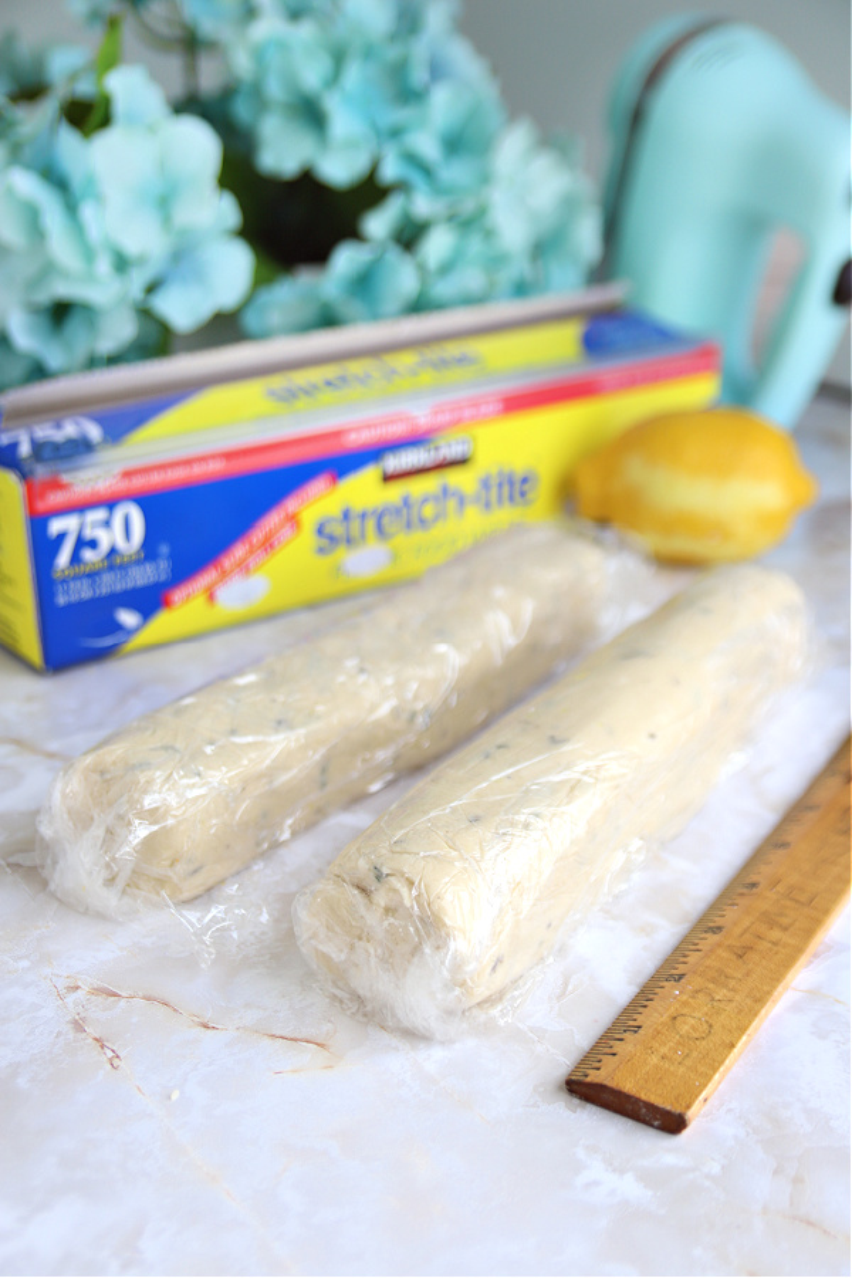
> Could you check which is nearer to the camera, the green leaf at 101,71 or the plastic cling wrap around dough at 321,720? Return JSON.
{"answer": "plastic cling wrap around dough"}
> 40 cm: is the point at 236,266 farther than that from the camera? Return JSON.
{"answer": true}
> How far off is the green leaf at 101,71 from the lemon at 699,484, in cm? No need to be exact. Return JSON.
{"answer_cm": 28}
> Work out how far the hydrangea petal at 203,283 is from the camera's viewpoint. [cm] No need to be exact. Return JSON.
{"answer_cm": 76}
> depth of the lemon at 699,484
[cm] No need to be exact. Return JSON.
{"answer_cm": 77}
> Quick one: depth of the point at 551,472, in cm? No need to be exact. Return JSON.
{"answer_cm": 81}
